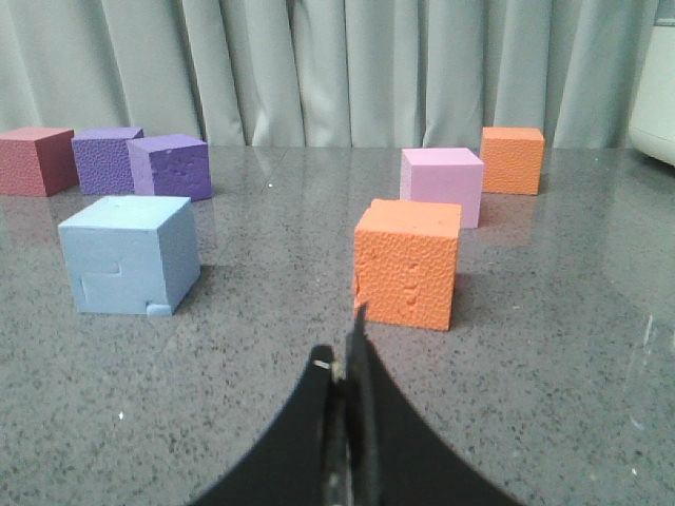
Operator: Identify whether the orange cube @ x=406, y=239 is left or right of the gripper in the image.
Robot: right
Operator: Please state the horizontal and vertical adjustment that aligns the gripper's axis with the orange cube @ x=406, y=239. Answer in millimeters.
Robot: right 37 millimeters and down 32 millimeters
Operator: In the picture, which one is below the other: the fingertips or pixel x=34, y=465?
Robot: pixel x=34, y=465
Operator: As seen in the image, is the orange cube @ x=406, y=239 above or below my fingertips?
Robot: above
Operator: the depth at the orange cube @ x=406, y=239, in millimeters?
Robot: 295 millimeters
